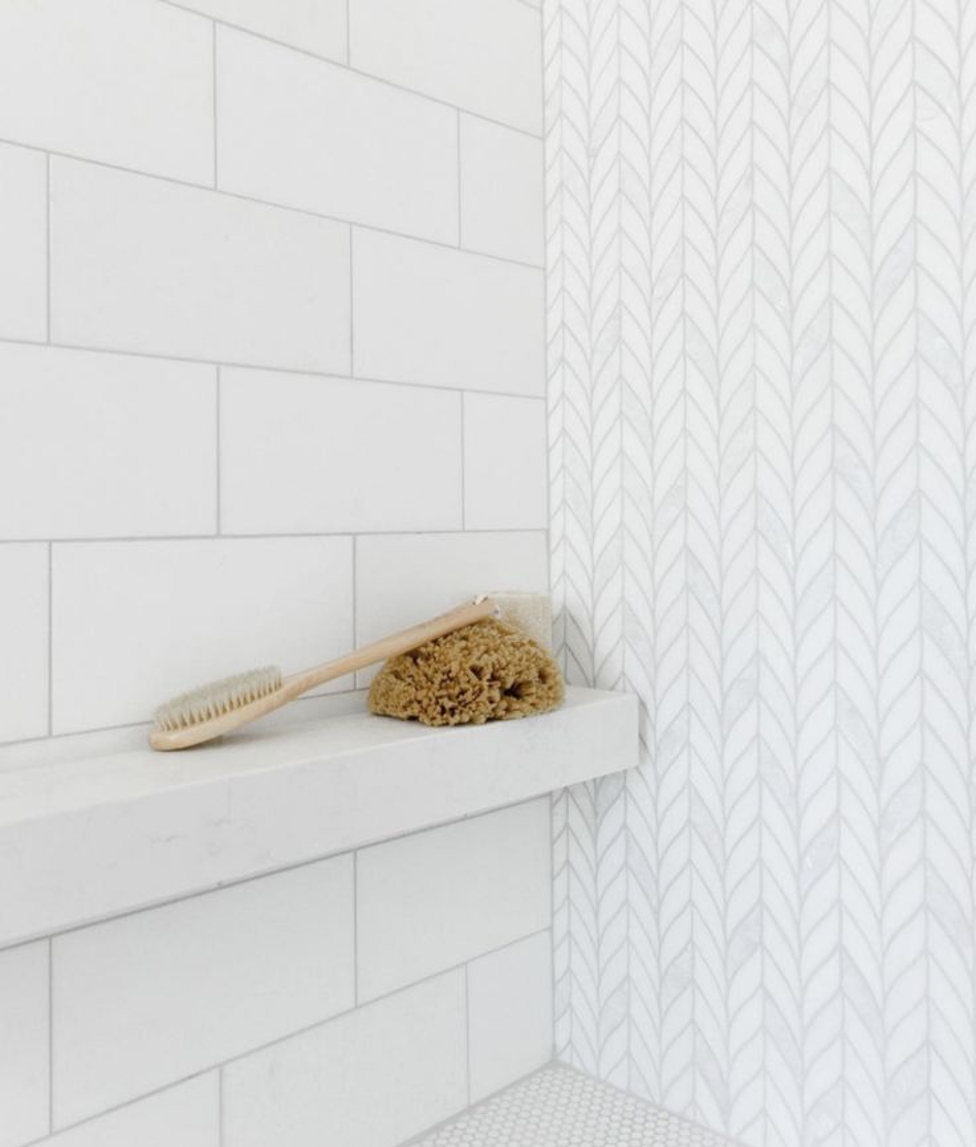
Looking at this photo, what's the depth of the white subway tile @ 196,983?
A) 2.60 m B) 1.56 m
B
Please give distance of the white subway tile @ 196,983 from the natural sea sponge @ 470,679.
A) 0.05 m B) 0.38 m C) 0.09 m D) 0.19 m
B
Depth to the natural sea sponge @ 470,679, please.
A) 1.62 m B) 4.01 m C) 2.55 m D) 6.31 m
A
What does the white subway tile @ 196,983 measure lengthwise?
A) 0.45 m B) 0.13 m C) 0.30 m D) 0.20 m
C
